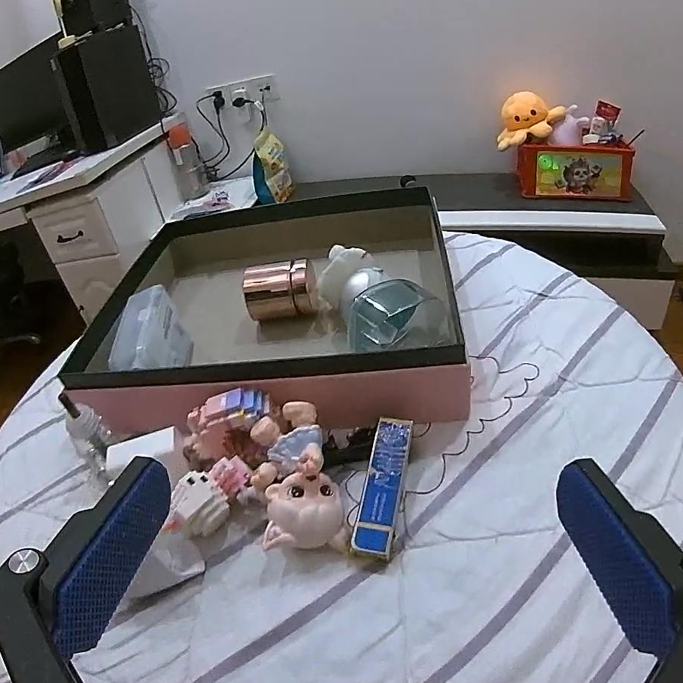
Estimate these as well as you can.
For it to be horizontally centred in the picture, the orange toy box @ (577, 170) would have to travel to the left.
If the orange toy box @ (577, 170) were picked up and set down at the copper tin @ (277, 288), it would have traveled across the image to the left.
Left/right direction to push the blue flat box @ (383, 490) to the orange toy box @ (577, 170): right.
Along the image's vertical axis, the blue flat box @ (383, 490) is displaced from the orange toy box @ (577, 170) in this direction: down.
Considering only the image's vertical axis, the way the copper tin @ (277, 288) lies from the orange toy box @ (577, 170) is down.
